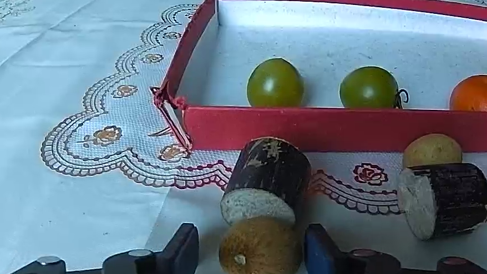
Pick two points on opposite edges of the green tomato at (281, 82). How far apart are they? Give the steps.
True size ~ 3.2 cm
Opposite edges: (248, 82), (302, 82)
Size in the image = 302 - 248 = 54 px
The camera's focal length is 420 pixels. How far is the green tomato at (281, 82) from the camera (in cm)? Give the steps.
Distance = focal length * true size / size in the image = 420 * 3.2 / 54 = 24.9 cm
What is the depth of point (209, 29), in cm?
33.4
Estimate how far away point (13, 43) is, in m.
0.363
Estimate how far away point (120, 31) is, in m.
0.372
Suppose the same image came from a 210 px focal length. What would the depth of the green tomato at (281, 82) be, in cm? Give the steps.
Distance = focal length * true size / size in the image = 210 * 3.2 / 54 = 12.4 cm
